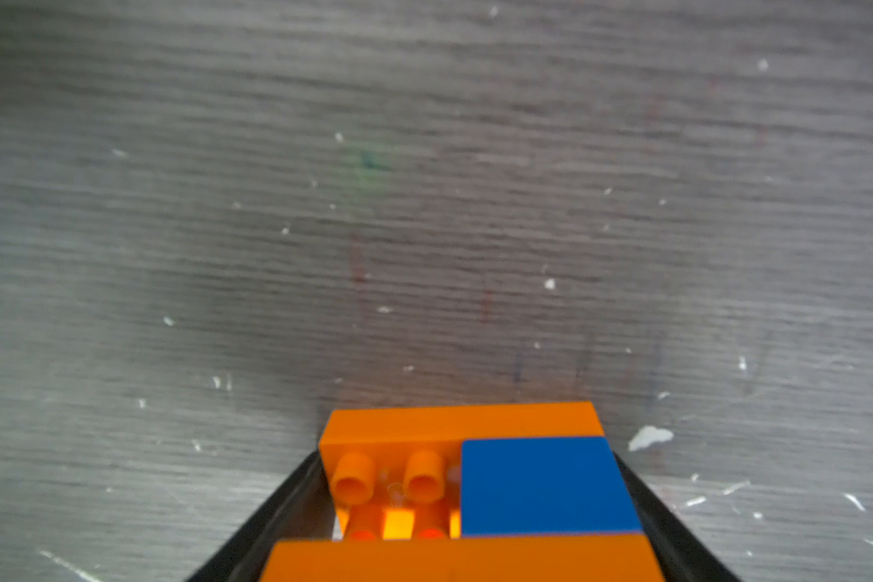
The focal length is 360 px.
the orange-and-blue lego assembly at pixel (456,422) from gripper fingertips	20 millimeters.
